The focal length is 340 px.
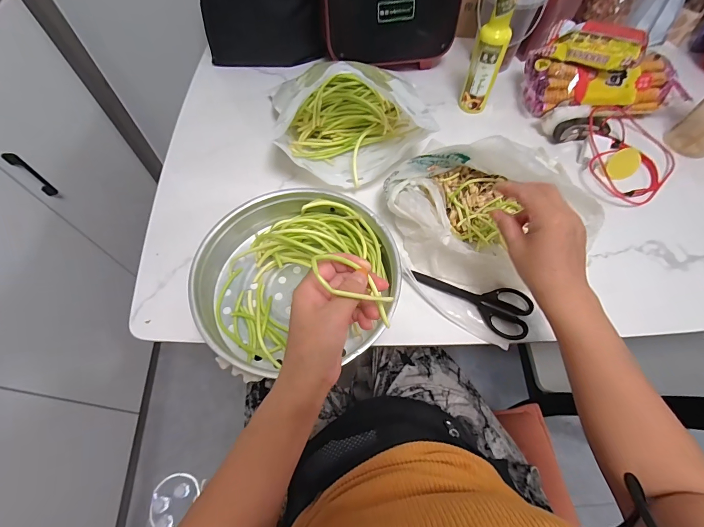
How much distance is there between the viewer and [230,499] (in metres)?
0.259

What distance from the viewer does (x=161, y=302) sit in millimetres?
473

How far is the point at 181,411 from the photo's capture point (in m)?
1.136

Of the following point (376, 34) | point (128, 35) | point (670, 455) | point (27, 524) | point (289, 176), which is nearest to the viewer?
point (670, 455)

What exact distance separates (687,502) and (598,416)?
0.074 metres

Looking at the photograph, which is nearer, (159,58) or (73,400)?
(73,400)

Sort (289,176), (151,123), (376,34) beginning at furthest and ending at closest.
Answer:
(151,123) > (376,34) > (289,176)

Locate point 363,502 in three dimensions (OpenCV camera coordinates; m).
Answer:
(0.010, 0.217, 0.305)

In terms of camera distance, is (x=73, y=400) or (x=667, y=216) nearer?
(x=667, y=216)

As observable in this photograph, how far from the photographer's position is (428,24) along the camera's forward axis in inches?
25.13

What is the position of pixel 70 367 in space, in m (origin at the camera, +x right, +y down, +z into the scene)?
(-0.659, 0.245, 0.786)

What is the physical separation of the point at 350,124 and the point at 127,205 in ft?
2.692

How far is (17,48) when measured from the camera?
0.701m

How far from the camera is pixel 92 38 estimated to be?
0.892 m

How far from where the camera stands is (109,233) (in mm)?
940

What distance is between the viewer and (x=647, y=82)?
59.8cm

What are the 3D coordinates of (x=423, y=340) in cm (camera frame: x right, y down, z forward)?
(9.9, 10.7, 46.4)

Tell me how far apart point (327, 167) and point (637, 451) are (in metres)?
0.515

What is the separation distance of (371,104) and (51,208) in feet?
2.454

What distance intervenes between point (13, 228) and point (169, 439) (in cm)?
77.2

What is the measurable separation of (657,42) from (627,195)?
49.5 centimetres

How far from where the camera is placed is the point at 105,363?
0.882 meters

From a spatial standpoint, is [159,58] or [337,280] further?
[159,58]
